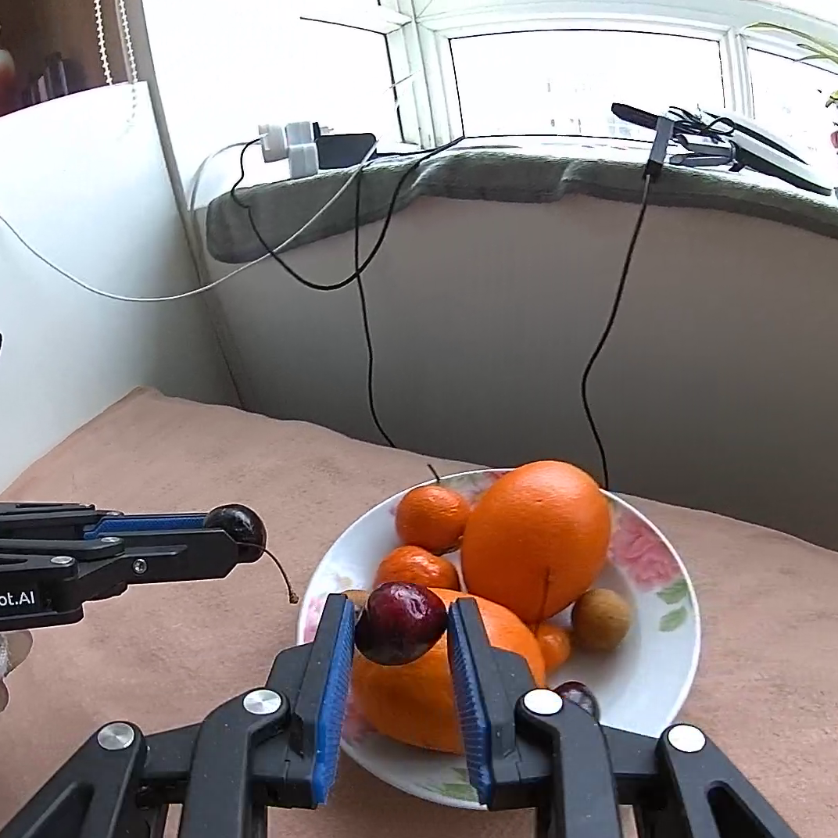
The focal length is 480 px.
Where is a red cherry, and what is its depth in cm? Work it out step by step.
Position in the image: (401, 623)
Edge pixels: (361, 612), (439, 638)
Size in pixels = sqrt((439 - 361)^2 + (638 - 612)^2) = 82 px
Actual size ≈ 2.1 cm
Depth = focal length * actual size / size in pixels = 480 * 2.1 / 82 = 12.3 cm
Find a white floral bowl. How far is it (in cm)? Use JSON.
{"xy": [665, 645], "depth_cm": 17.6}
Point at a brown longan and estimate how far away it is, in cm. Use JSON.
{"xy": [603, 619], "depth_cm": 18.9}
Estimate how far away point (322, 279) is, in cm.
46.1
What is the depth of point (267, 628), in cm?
25.0
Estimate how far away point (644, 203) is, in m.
0.251
